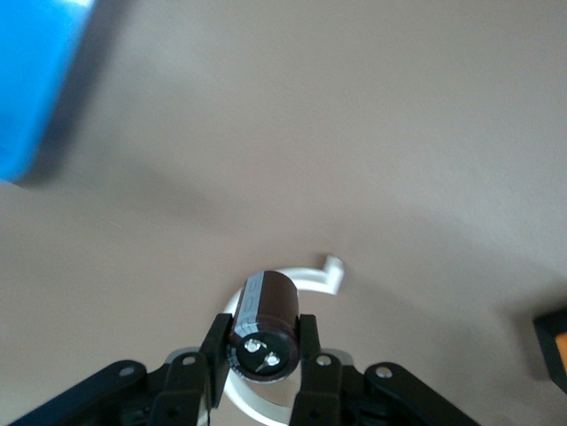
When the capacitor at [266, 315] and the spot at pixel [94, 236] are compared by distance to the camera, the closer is the capacitor at [266, 315].
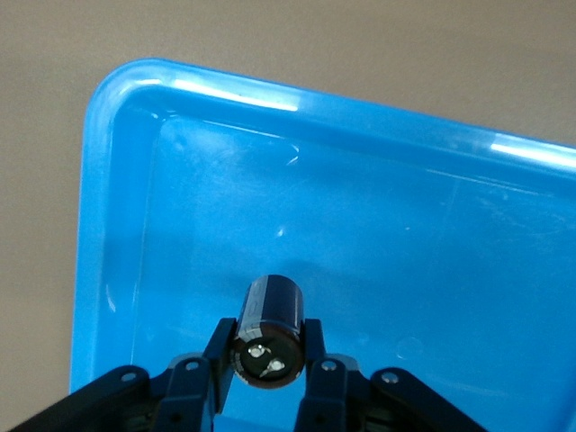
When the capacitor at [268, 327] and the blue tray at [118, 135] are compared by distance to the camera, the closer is the capacitor.
